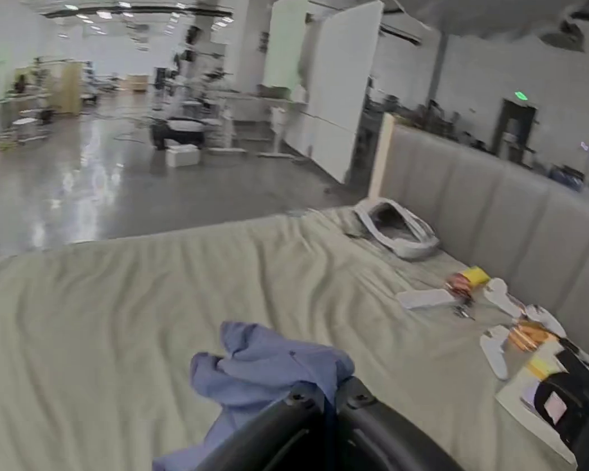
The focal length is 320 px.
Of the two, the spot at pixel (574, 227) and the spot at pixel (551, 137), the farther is the spot at pixel (551, 137).
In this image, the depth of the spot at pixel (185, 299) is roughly 651 millimeters.
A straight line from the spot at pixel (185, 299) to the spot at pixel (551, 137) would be 7949 millimeters long.
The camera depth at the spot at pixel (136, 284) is 672 millimeters.
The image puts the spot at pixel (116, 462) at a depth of 317 millimeters.
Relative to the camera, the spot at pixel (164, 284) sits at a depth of 690 millimeters.
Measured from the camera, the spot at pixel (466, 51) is 6684 millimeters away.
